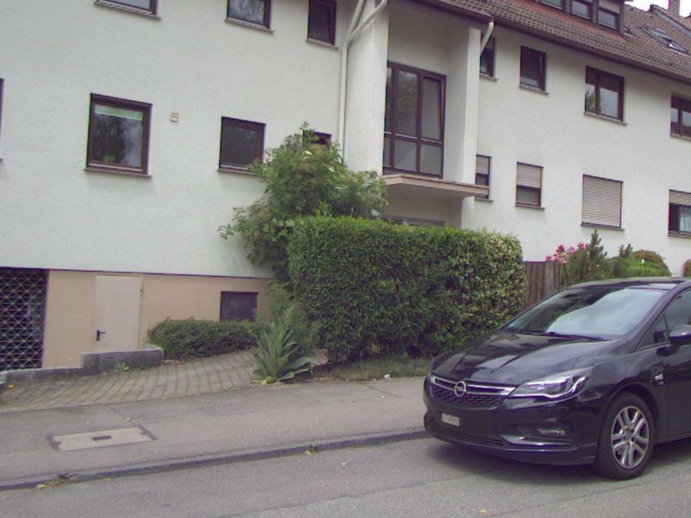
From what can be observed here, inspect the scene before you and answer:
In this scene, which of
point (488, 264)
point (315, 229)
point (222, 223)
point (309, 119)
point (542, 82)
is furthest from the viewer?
point (542, 82)

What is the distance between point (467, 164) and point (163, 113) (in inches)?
256

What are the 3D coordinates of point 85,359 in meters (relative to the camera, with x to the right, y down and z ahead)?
(-3.89, 1.43, 10.69)

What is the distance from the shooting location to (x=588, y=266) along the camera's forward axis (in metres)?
11.9

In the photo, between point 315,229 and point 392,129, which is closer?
point 315,229

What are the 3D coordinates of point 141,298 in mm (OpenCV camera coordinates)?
(-3587, 670, 12536)

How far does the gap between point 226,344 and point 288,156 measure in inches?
135

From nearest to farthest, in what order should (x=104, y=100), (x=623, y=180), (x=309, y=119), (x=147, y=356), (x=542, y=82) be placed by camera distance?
(x=147, y=356) < (x=104, y=100) < (x=309, y=119) < (x=542, y=82) < (x=623, y=180)

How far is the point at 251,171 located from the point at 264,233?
1156 millimetres

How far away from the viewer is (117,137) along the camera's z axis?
1508cm

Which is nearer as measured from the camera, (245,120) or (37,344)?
(37,344)

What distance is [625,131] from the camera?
62.6ft

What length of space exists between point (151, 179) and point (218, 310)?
2.57 meters

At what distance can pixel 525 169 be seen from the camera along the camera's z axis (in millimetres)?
17038

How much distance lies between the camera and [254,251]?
13.7 m

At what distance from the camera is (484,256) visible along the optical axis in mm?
10490

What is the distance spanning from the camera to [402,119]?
17074mm

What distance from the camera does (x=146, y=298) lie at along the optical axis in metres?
12.6

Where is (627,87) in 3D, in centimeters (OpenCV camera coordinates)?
(765, -448, 1908)

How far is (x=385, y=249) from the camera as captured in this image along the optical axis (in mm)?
9523

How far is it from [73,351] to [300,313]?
4.59 metres

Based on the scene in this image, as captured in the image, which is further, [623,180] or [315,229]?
[623,180]

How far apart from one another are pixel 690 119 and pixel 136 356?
58.4 ft
